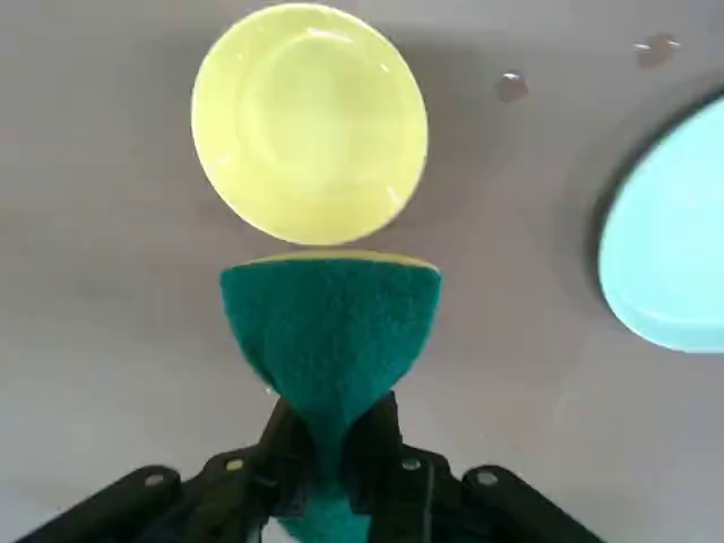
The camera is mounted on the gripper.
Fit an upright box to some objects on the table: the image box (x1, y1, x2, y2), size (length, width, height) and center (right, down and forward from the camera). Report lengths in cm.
1. yellow bowl: [191, 5, 428, 245]; [11.5, 11.5, 4.4]; [-2.5, -7.8, 24.1] cm

